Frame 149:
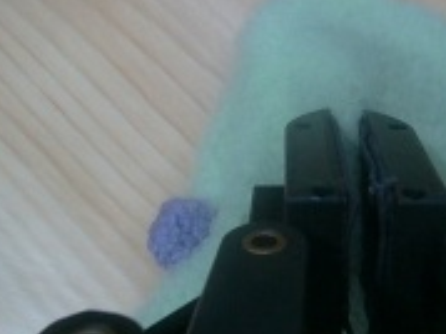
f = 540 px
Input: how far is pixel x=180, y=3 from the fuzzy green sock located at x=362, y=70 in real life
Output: Roughly 8.6 centimetres.
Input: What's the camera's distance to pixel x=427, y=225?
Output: The depth is 6.5 centimetres.
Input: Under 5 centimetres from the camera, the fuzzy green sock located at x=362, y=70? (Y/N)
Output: N
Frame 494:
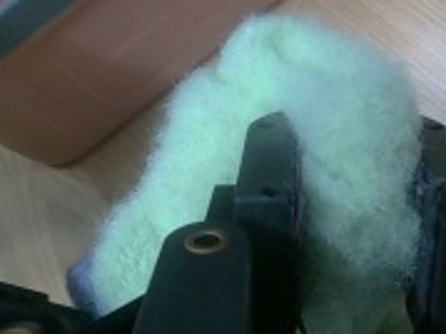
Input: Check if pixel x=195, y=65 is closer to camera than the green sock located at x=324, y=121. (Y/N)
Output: N
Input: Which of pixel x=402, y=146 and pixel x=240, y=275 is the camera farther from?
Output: The more distant is pixel x=402, y=146.
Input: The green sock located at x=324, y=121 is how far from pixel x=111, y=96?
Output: Around 16.8 centimetres, point to point.
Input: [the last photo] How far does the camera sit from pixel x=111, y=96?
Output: 24.5 centimetres from the camera.
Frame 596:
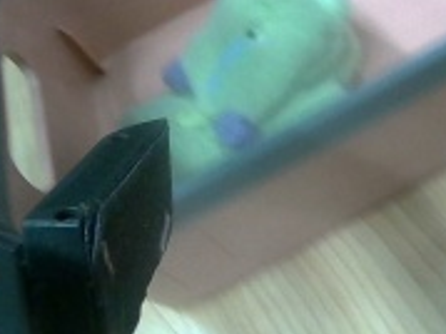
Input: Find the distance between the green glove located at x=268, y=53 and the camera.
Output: It's 22.2 centimetres away.
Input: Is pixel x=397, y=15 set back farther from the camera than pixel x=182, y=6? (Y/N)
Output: N
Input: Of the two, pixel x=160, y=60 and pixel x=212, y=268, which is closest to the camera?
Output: I'd say pixel x=212, y=268.
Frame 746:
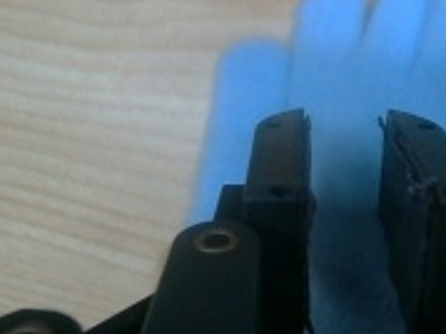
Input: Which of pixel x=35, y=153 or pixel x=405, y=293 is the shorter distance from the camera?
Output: I'd say pixel x=405, y=293.
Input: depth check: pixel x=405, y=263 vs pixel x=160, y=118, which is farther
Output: Pixel x=160, y=118, it's more distant.
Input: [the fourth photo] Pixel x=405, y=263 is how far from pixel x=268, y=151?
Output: Roughly 2.8 centimetres.
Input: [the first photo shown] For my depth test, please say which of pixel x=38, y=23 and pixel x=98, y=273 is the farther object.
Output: Pixel x=38, y=23 is further away.
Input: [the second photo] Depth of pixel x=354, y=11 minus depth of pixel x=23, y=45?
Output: Pixel x=354, y=11 is 3.5 centimetres farther back.
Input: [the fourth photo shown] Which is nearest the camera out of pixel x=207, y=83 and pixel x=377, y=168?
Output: The closer one is pixel x=377, y=168.
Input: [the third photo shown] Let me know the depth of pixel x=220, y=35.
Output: Estimated at 23.9 centimetres.
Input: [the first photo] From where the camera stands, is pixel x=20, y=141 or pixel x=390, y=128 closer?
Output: Pixel x=390, y=128 is nearer the lens.
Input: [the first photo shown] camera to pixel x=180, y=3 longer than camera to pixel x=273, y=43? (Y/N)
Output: Y
